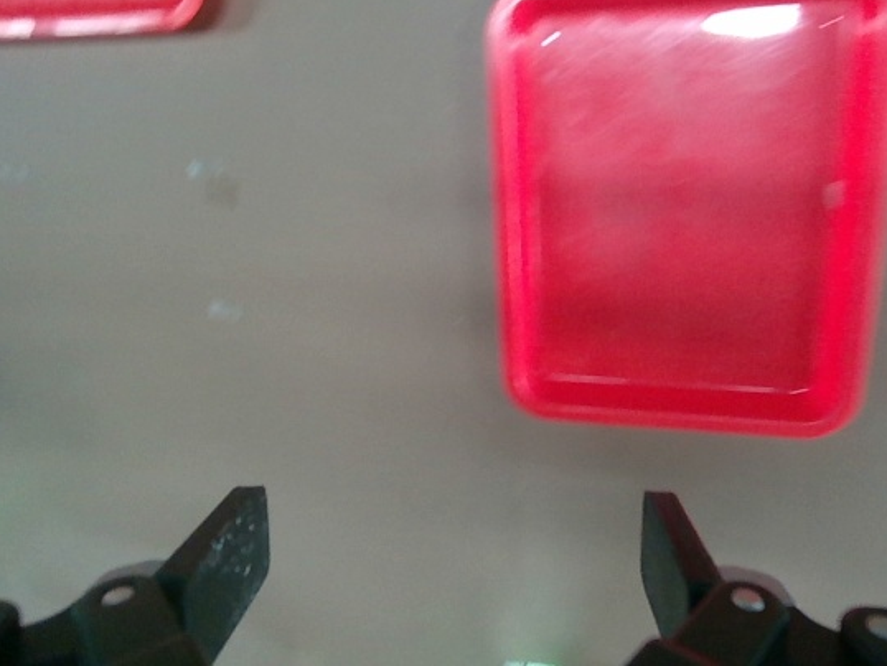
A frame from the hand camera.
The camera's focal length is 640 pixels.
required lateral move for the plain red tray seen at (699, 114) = Right.
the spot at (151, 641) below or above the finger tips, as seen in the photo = Below.
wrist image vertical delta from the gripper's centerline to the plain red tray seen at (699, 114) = Up: 13.8 centimetres.
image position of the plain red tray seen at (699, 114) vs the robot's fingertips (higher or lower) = Higher.
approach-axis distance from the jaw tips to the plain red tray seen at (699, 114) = 31.0 centimetres.
